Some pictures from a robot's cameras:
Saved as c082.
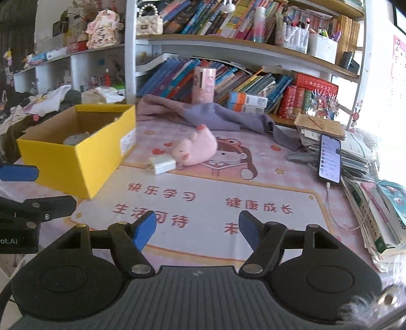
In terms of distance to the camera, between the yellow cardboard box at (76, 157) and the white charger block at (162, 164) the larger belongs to the white charger block.
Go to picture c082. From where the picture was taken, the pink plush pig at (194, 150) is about 0.41 metres away.
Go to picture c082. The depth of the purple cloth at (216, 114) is 0.62 metres.
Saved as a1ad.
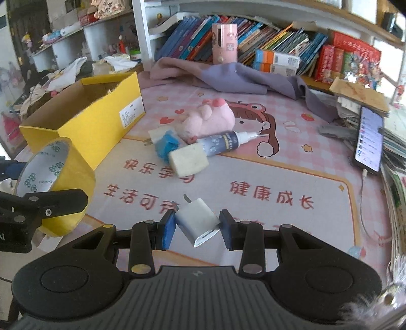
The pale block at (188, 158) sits 0.29 metres from the camera.
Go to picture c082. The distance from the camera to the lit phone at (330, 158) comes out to 0.43 metres.
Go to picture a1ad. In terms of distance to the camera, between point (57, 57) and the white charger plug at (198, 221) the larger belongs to point (57, 57).
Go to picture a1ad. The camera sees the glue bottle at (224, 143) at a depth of 0.32 metres.
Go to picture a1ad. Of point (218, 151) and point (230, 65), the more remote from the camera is point (230, 65).
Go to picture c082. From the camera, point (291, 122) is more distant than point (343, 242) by 0.42 metres.
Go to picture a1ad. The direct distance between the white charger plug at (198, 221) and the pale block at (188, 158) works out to 0.17 metres.
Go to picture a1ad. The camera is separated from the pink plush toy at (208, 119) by 0.32 metres.
